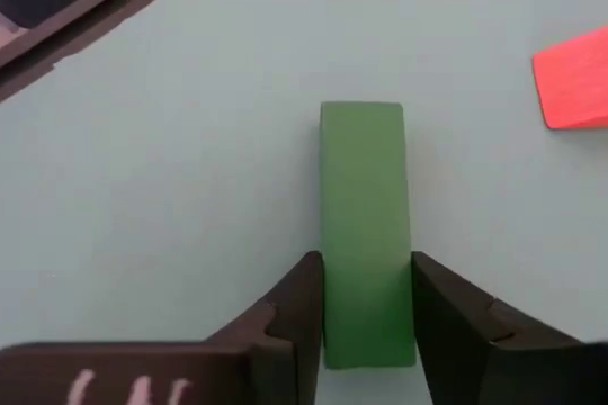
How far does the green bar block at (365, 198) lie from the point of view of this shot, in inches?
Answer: Approximately 3.8 in.
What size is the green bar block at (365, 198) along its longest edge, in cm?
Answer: My estimate is 6.9 cm.
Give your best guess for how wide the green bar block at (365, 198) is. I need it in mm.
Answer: Maybe 23 mm.
